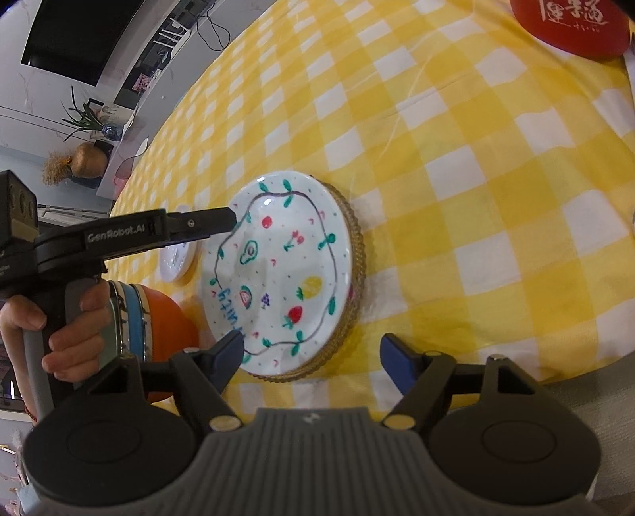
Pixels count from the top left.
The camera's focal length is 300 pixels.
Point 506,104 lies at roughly 13 cm from the camera.
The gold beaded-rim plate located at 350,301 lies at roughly 17 cm from the camera.
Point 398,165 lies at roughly 18 cm from the camera.
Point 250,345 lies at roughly 19 cm from the camera.
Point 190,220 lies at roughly 18 cm from the camera.
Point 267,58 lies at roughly 32 cm from the camera.
